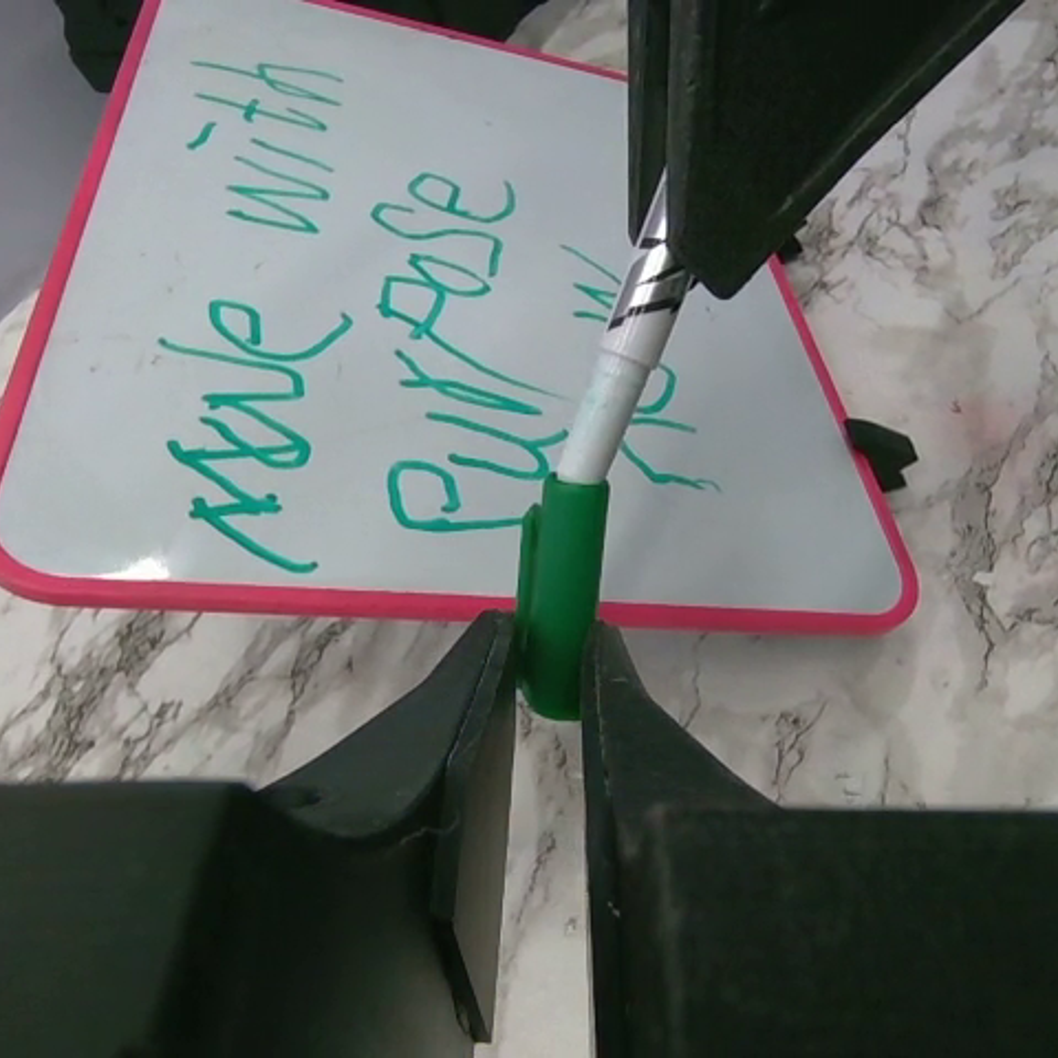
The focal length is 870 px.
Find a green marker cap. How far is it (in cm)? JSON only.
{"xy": [565, 527], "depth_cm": 13.8}
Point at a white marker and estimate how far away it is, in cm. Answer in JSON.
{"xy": [657, 285], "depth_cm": 13.0}
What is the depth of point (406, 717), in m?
0.100
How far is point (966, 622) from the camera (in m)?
0.310
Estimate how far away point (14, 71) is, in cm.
56.6
